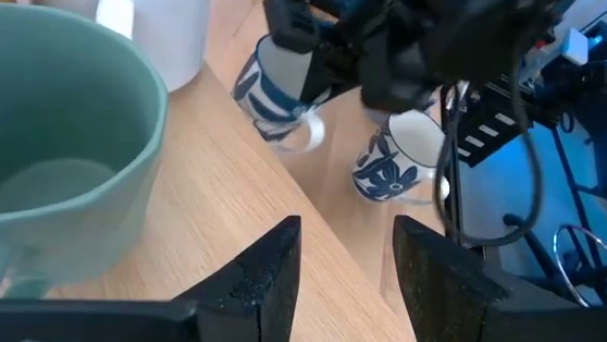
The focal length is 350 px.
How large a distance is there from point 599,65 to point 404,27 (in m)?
0.603

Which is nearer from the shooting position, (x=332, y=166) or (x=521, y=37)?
(x=521, y=37)

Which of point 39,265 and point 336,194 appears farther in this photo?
point 336,194

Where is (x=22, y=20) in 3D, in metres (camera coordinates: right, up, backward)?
(-0.104, 0.056, -0.132)

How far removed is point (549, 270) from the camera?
1620 mm

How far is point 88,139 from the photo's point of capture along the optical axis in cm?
18.5

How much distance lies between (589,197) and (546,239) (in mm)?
698

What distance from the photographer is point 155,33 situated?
19.5 cm

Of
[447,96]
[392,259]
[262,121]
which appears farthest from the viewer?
[447,96]

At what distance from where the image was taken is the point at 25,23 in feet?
0.435

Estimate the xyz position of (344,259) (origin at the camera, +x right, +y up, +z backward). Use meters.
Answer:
(0.030, -0.065, -0.258)

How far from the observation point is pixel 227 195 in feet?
0.814

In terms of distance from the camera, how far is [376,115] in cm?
55.6

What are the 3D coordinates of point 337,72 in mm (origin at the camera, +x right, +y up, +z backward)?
(31, 88, -315)

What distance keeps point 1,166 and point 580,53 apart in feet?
6.328

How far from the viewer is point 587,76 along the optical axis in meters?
0.646

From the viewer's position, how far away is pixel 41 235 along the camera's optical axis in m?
0.107

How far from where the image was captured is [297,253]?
9.2 cm

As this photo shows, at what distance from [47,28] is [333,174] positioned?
0.370m

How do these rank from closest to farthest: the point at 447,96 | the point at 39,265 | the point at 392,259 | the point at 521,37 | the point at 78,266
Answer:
the point at 39,265 < the point at 78,266 < the point at 521,37 < the point at 392,259 < the point at 447,96

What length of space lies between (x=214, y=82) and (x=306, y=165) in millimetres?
202

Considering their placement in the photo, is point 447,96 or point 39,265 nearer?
point 39,265

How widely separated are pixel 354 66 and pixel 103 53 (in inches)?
8.58
